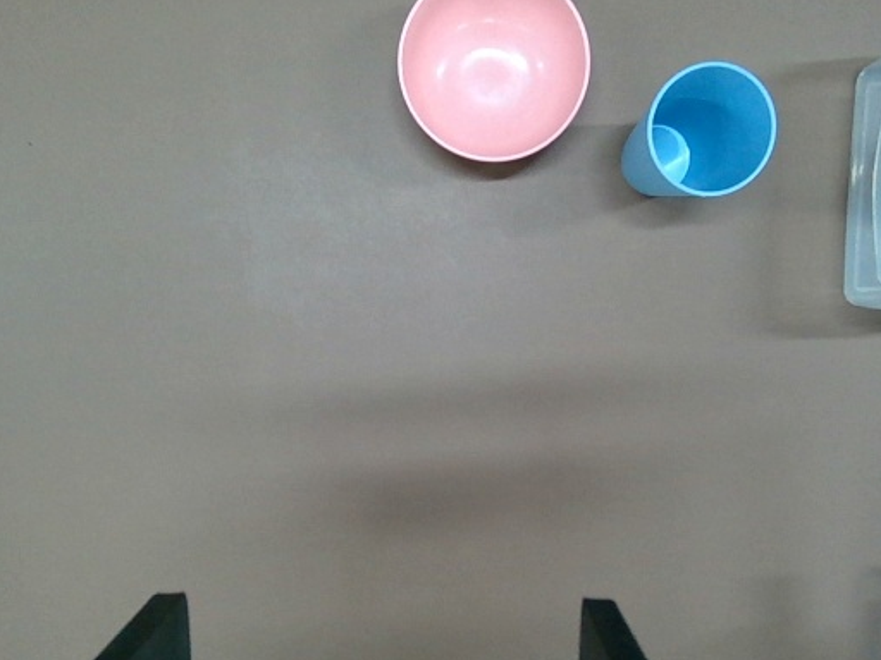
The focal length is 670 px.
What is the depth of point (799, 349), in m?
0.547
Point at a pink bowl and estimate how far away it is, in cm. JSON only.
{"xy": [496, 64], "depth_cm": 50.1}
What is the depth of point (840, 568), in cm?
57.2
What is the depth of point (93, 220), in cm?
52.5
